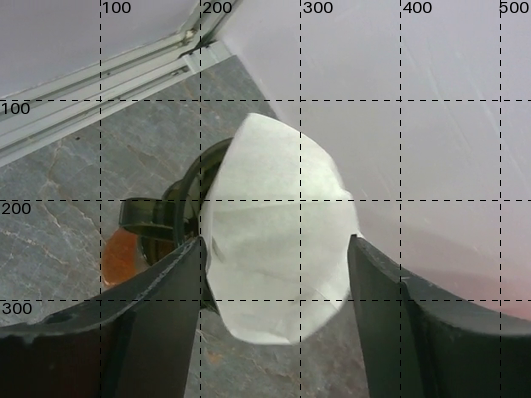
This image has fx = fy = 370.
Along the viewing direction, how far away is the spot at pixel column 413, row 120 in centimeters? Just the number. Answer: 39.5
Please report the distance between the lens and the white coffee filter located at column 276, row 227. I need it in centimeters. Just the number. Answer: 16.9
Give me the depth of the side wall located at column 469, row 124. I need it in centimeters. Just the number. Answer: 36.0
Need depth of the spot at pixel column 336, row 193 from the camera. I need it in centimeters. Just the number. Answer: 17.7
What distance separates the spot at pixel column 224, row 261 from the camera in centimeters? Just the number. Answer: 16.6
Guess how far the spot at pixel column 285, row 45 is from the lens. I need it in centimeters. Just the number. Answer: 44.5
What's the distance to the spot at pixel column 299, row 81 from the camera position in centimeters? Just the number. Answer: 46.0
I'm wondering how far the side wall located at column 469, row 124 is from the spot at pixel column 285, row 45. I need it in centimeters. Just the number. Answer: 22.8
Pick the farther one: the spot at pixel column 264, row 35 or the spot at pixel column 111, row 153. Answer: spot at pixel column 264, row 35
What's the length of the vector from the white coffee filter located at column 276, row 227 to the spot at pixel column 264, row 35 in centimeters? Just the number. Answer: 35.9
